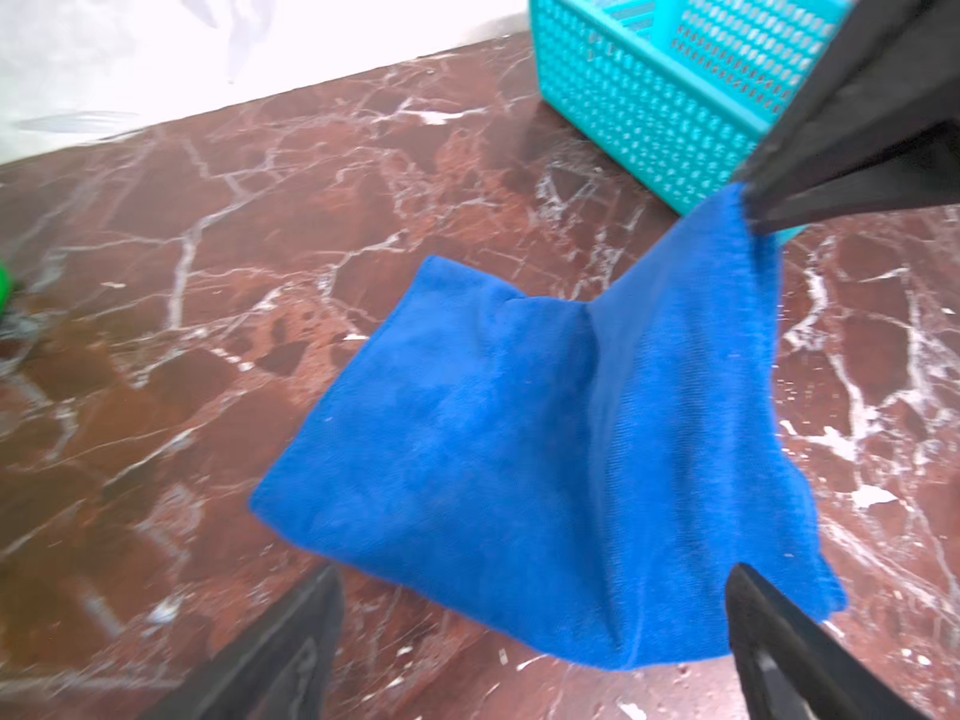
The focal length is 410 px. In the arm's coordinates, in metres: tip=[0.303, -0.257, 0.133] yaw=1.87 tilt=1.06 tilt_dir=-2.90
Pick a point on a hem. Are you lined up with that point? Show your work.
Hem: pixel (441, 599)
Spot straight below the gripper: (502, 621)
Error right in the image ~ -0.030 m
Error up in the image ~ 0.009 m
Image right, in the arm's axes = (cos(yaw), sin(yaw)) = (cos(1.87), sin(1.87)) = (-0.295, 0.956)
Image up, in the arm's axes = (-sin(yaw), cos(yaw)) = (-0.956, -0.295)
Move = error right * image right + error up * image up = -0.030 * (-0.295, 0.956) + 0.009 * (-0.956, -0.295) = (0.000, -0.031) m
Target = tip + move = (0.303, -0.257) + (0.000, -0.031) = (0.303, -0.288) m
Distance to move = sqrt(0.000**2 + (-0.031)**2) = 0.031 m
Lined up (within 0.02 m)? 0.031 >= 0.02, so no
